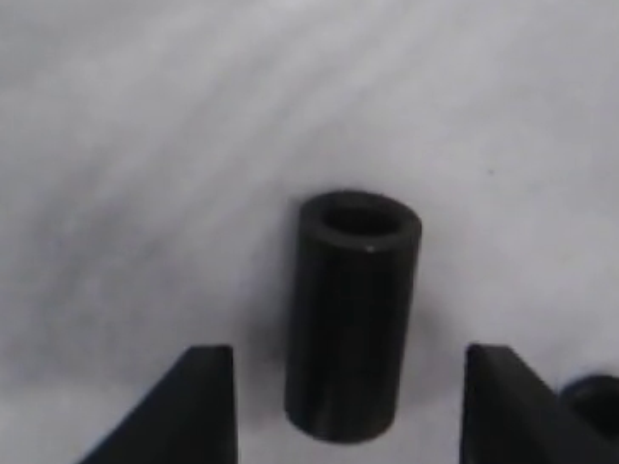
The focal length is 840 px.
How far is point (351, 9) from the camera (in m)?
0.113
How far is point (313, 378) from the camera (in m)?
0.117
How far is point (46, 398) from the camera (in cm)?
12.4
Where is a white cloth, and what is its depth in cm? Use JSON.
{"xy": [51, 16], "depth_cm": 10.3}
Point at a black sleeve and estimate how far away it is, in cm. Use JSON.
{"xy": [354, 313], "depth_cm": 11.3}
